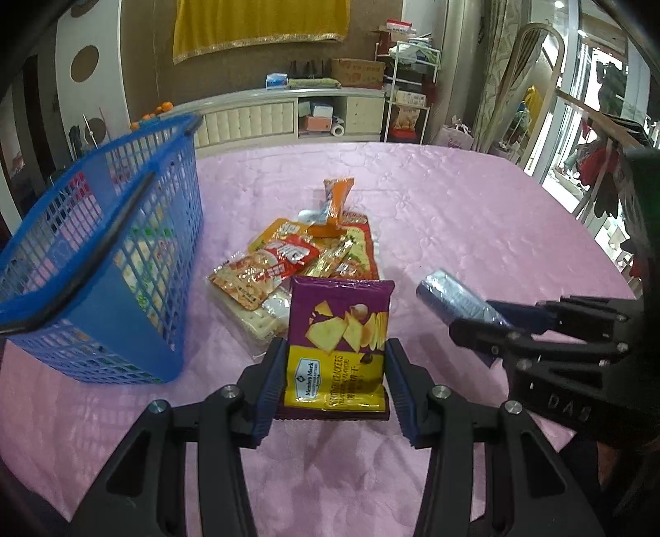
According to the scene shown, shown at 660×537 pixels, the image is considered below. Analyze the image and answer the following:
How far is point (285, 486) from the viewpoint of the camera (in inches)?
4.44

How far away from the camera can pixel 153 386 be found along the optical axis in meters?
0.144

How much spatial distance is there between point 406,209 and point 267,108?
1.397 meters

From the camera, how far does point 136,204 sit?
8.7 cm

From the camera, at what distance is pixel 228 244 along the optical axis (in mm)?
252

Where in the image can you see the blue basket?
(124, 256)

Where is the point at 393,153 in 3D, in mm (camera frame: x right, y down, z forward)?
(116, -242, 445)

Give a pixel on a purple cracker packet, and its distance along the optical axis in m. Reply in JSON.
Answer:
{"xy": [338, 351], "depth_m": 0.115}

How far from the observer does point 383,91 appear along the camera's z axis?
4.389 ft

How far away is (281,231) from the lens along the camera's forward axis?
25.6cm

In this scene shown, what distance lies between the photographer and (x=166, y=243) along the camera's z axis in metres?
0.146

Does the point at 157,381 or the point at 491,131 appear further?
the point at 491,131

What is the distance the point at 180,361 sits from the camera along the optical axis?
15.6 cm

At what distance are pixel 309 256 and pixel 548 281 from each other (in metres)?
0.304

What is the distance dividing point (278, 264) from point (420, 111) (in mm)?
1803

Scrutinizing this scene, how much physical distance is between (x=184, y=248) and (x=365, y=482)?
0.228 metres

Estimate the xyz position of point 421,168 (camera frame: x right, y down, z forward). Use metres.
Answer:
(0.159, -0.199, 0.412)

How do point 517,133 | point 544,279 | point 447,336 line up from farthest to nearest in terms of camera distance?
point 517,133
point 544,279
point 447,336

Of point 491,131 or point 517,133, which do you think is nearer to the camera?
point 491,131
